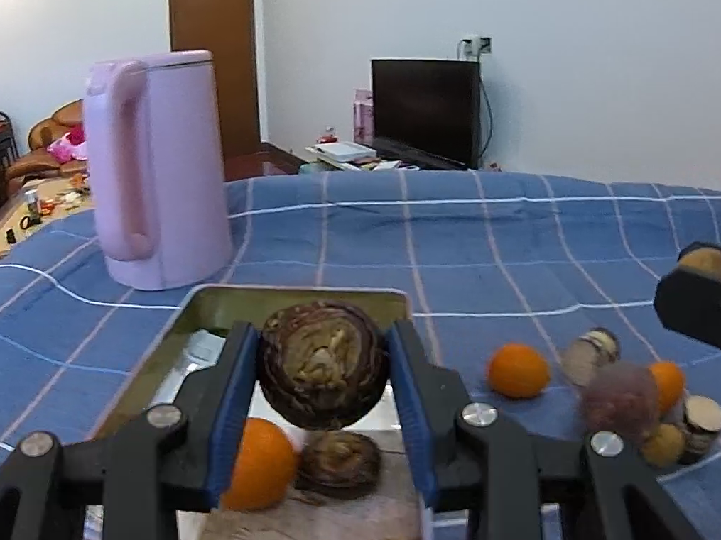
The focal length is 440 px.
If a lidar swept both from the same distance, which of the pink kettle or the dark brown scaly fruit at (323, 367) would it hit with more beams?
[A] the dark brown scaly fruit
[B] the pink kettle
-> B
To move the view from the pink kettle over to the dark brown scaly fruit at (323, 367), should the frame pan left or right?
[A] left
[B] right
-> B
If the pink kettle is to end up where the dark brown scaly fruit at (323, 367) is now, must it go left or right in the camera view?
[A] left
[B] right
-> B
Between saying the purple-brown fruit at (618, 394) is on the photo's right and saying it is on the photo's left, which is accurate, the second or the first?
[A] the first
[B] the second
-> A
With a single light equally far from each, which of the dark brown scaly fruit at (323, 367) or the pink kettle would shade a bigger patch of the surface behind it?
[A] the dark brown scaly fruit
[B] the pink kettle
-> B
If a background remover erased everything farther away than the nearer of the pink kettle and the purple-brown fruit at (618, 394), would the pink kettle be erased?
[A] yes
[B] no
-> A
